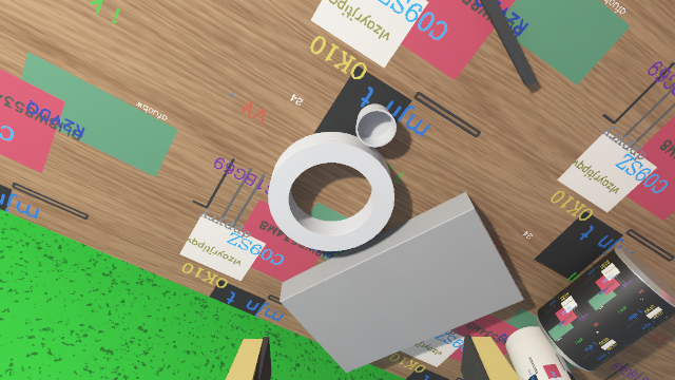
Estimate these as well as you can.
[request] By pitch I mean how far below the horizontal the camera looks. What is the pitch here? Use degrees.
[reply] 60
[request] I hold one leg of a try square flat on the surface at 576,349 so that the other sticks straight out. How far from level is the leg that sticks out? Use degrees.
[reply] 59
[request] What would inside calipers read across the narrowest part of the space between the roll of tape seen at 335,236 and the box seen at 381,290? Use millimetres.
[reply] 14
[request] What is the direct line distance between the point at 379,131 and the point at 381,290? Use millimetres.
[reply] 161
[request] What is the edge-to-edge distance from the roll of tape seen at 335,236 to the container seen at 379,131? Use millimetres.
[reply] 4
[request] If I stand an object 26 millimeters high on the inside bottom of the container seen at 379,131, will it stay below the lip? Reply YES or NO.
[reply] NO
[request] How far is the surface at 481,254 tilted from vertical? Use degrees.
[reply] 90
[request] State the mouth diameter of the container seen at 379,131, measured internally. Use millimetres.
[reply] 30
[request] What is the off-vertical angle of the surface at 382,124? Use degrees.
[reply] 89
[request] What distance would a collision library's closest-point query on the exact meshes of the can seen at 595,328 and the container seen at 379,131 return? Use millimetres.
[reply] 247
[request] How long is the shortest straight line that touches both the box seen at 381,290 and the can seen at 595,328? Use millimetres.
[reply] 31
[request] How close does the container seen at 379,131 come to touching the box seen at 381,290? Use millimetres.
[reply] 91
